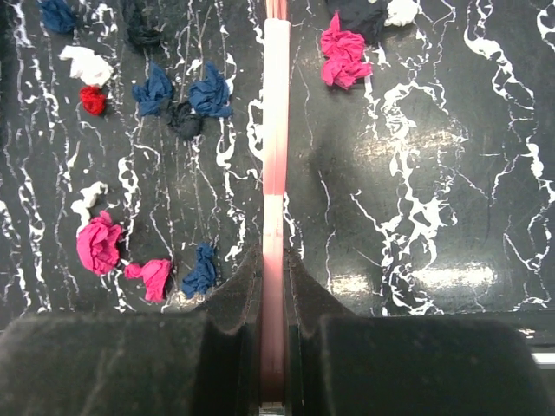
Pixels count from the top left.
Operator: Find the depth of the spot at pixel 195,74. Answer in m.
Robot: 0.374 m
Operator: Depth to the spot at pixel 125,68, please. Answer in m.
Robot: 0.400 m
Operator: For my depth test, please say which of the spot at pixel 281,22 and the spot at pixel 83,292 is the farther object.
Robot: The spot at pixel 83,292
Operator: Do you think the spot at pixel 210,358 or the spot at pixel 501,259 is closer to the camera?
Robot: The spot at pixel 210,358
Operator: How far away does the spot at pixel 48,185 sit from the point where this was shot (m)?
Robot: 0.438 m
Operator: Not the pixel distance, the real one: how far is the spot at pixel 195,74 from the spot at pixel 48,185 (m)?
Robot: 0.246 m
